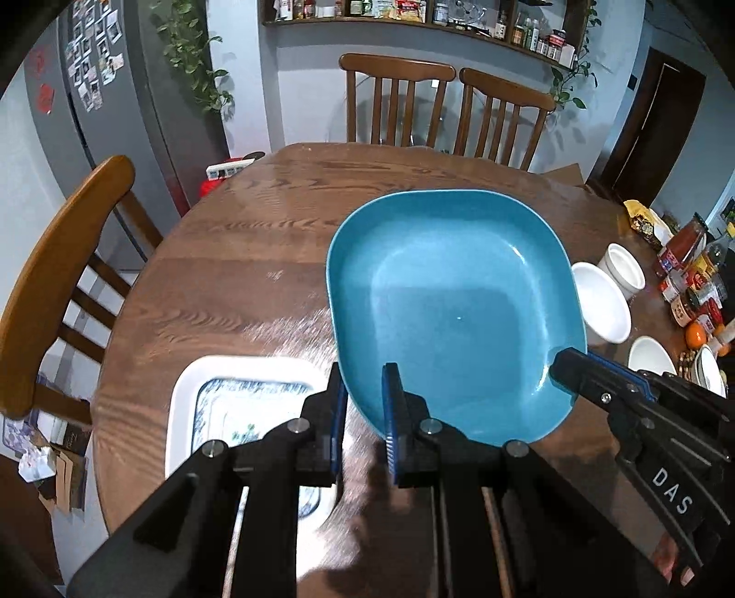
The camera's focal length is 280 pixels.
Of the white dish at 184,405 and the table at 257,258, the more remote from the camera is the table.
The depth of pixel 470,367 is 129 millimeters.
The distance from the camera to the blue plate at 455,304 comes out to 138 millimeters.
From where the picture was taken, pixel 526,276 is about 139 millimeters away.
The real-world distance between pixel 421,472 and the blue plate at 455,304 is approximately 91 millimeters.
Seen from the camera, pixel 575,370 lies further off than pixel 421,472 by about 40 millimeters.
From the viewpoint of this photo, pixel 361,198 is 398 millimeters away.
The depth at pixel 515,306 is 136 millimeters.
